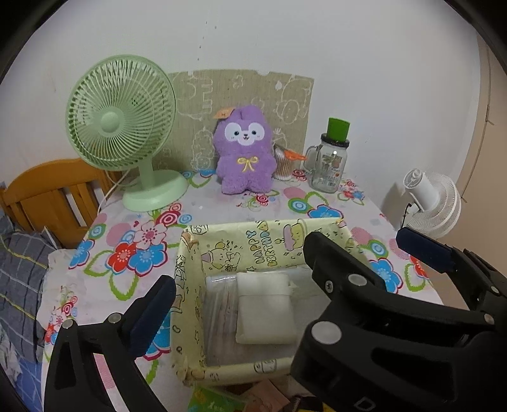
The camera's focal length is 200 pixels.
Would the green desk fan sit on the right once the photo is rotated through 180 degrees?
Yes.
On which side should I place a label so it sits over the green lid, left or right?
Right.
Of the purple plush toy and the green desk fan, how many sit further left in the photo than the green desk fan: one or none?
None.
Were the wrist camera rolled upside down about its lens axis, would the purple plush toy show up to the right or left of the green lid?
Right.
